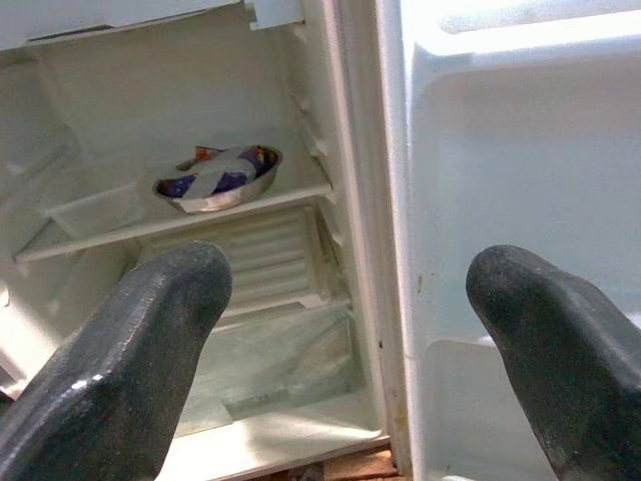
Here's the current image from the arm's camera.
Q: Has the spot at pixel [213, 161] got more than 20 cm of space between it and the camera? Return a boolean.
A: True
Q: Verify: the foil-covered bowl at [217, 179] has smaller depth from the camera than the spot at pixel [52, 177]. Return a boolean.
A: True
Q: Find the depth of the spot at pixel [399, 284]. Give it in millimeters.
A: 300 mm.
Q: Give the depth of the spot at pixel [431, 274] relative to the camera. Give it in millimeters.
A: 310 mm.
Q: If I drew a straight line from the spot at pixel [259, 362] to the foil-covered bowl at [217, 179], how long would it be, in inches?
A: 12.3 in.
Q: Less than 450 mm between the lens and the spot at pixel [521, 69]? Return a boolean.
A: True
